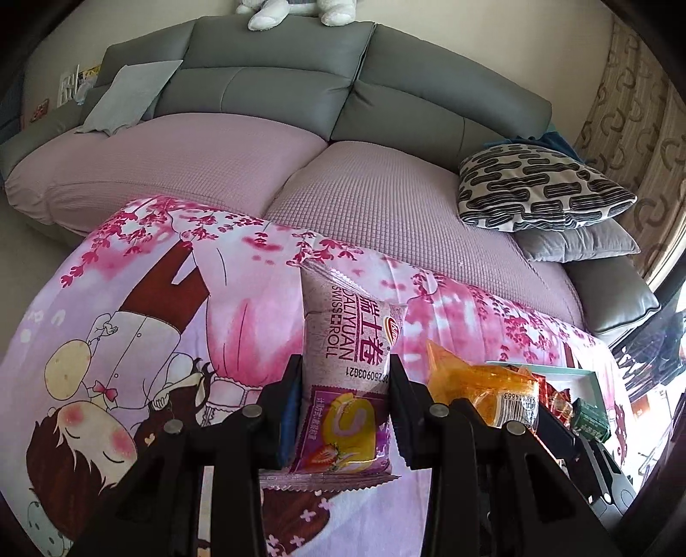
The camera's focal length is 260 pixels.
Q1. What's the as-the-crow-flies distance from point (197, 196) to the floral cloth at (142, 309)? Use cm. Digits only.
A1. 25.4

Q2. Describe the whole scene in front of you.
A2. I'm in what looks like a living room, with a grey sofa topped with pink seat covers and several cushions along the back. In front of it is a surface covered by a pink cloth printed with cartoon figures and blossoms, where a light-coloured tray holds some packaged items. My gripper is around a snack packet, and a patterned curtain hangs on the right.

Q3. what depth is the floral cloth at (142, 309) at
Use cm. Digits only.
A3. 19.5

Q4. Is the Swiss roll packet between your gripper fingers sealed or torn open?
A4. The packet looks sealed.

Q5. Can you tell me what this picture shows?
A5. It shows my black gripper holding a wrapped Swiss roll snack over a pink cloth with cartoon figures and blossoms, with a sofa behind it.

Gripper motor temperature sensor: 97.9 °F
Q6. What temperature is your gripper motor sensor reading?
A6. My gripper motor temperature sensor reads 97.9 °F.

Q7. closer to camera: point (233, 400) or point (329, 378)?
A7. point (329, 378)

